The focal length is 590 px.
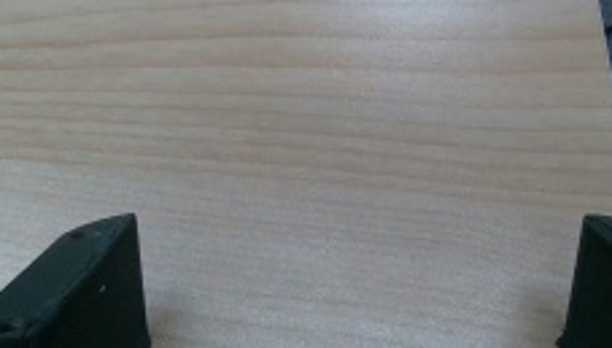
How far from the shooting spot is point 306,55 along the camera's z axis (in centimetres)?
13.9

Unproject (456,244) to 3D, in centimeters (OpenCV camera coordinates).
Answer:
(2.9, 1.4, 11.2)

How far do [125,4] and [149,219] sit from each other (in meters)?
0.063

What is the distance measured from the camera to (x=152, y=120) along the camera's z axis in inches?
5.10

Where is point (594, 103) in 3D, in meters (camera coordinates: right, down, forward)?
(0.064, -0.015, 0.131)

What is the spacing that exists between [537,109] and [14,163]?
0.113 metres

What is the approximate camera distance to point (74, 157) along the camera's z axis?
0.124m

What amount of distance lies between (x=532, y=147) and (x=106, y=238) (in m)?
0.089

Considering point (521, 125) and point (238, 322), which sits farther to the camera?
point (521, 125)

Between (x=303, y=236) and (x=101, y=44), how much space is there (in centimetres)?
7.0

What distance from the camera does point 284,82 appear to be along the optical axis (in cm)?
13.5

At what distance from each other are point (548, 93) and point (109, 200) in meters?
0.098

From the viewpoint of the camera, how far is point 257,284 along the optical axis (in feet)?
0.355

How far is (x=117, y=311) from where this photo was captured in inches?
3.06

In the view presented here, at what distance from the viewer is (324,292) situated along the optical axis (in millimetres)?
107

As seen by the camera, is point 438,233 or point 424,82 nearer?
point 438,233

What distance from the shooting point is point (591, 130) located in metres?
0.127

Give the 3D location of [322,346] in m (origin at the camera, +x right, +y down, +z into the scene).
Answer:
(0.003, 0.031, 0.102)

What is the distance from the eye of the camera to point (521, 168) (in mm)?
122

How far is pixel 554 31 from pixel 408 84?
0.132ft
